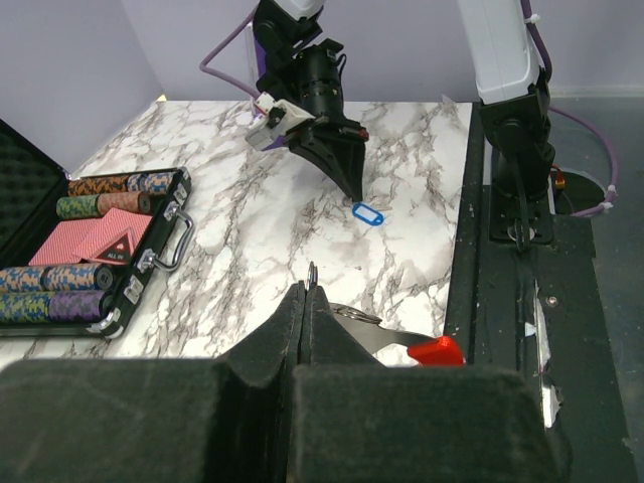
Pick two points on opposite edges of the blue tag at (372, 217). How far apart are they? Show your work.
Real size ≈ 4.9 cm
Opposite edges: (353, 207), (383, 223)
Apparent size = √((383 - 353)² + (223 - 207)²) = 34 px
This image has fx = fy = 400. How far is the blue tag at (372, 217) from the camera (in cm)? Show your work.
Distance from the camera = focal length × real size / apparent size = 400 × 4.9 / 34 = 57.6 cm
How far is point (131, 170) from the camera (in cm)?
72.8
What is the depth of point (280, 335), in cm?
9.5
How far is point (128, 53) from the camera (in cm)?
85.4
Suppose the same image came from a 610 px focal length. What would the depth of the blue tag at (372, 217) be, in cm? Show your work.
Distance from the camera = focal length × real size / apparent size = 610 × 4.9 / 34 = 87.9 cm
